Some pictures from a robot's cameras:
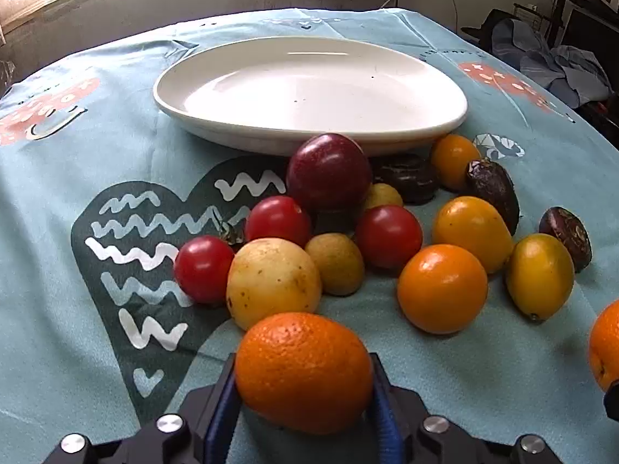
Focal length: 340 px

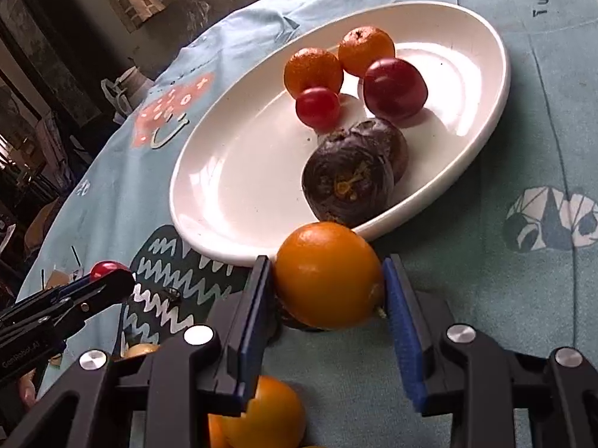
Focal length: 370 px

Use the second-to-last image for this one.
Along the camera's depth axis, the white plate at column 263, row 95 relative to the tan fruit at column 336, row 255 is farther.
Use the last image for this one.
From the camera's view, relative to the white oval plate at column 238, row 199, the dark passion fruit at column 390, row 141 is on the right.
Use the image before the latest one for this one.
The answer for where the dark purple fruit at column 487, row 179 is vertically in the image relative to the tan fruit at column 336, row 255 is up.
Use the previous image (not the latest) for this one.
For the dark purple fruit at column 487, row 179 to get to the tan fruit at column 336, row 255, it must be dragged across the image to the left.
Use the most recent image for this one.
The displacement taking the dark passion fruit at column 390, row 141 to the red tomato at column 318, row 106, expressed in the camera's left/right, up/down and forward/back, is 4.0cm left, 3.0cm up and 6.2cm forward.
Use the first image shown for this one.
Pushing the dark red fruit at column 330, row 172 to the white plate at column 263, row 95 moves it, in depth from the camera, farther
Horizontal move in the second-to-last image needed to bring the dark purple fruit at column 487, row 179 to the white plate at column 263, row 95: left.
